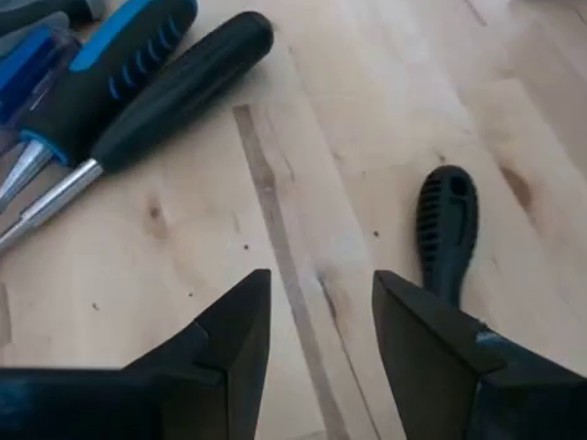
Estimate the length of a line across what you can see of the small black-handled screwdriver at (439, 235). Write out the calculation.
Physical span: about 2.6 cm
Endpoints: (415, 234), (476, 237)
Apparent span = sqrt((476 - 415)^2 + (237 - 234)^2) = 61 px
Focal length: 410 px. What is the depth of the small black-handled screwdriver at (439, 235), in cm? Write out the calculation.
Depth = focal length * physical span / apparent span = 410 * 2.6 / 61 = 17.5 cm
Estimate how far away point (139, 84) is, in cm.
21.4
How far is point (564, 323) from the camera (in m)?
0.188
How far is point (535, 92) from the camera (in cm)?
24.8
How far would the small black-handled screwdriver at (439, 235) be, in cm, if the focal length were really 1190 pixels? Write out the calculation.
Depth = focal length * physical span / apparent span = 1190 * 2.6 / 61 = 50.7 cm
